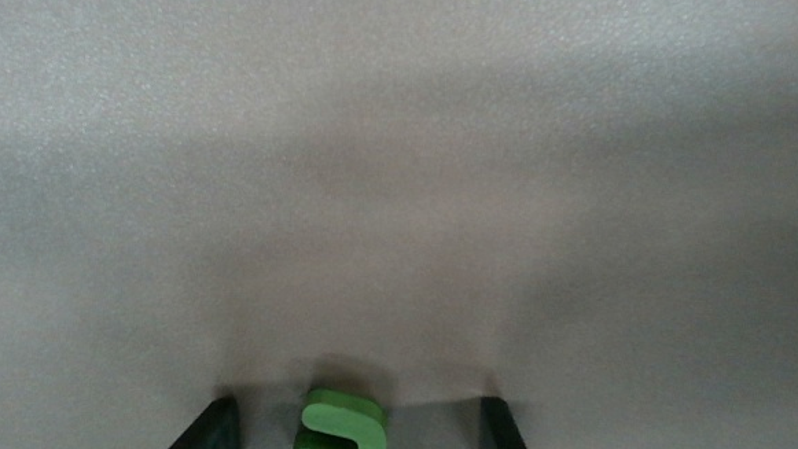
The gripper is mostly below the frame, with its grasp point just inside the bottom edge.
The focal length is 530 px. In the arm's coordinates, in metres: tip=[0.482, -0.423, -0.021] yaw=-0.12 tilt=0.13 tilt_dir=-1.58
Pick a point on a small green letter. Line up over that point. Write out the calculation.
Small green letter: pixel (339, 437)
Going straight down, the gripper lands at: (358, 439)
Error right in the picture ≈ -0.004 m
Error up in the picture ≈ 0.009 m
Picture right, in the arm's axes = (cos(yaw), sin(yaw)) = (cos(-0.12), sin(-0.12)) = (0.993, -0.120)
Picture up, in the arm's axes = (-sin(yaw), cos(yaw)) = (0.120, 0.993)
Move = error right · picture right + error up · picture up = -0.004 · (0.993, -0.120) + 0.009 · (0.120, 0.993) = (-0.003, 0.009) m
Goal = tip + move = (0.482, -0.423) + (-0.003, 0.009) = (0.479, -0.414) m
Length of the move = √((-0.003)² + 0.009²) = 0.009 m
Lined up before the move (within 0.02 m)? 0.009 < 0.02, so yes
